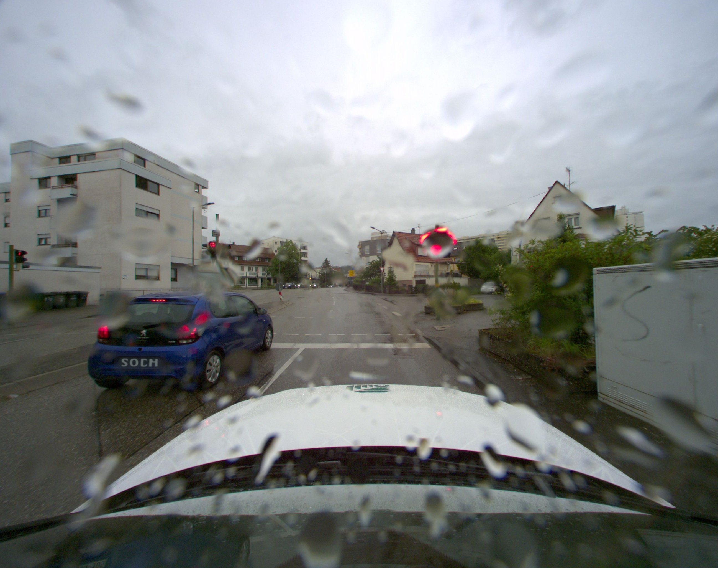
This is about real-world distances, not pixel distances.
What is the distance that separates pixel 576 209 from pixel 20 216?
178 feet

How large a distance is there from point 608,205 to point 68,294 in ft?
132

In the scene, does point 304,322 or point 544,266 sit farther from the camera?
point 304,322

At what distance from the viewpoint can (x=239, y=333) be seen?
190 inches

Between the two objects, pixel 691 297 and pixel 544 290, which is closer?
pixel 691 297

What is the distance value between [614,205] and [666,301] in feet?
97.5

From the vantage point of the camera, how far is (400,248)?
3998 cm

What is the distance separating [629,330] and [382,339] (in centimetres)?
519

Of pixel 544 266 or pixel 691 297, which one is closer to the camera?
pixel 691 297

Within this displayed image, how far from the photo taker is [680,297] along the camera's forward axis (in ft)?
7.39

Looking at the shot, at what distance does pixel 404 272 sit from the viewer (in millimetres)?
39200

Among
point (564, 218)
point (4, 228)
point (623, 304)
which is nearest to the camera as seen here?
point (623, 304)

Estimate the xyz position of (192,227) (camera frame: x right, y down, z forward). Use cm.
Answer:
(-2209, -691, 3454)

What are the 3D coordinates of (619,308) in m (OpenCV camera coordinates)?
(2.66, 0.27, 2.80)

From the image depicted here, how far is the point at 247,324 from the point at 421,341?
418cm

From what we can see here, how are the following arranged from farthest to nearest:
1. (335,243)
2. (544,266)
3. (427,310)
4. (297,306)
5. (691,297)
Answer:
(335,243), (297,306), (427,310), (544,266), (691,297)

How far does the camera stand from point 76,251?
25.4 meters

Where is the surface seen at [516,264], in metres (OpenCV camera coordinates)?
(2.48, -0.29, 4.36)

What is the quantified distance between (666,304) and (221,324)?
5.26 metres

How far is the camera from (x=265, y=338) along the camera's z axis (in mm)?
6151

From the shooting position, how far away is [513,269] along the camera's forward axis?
450 centimetres

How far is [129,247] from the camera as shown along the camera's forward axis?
2529cm

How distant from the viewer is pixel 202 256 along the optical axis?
1422 inches
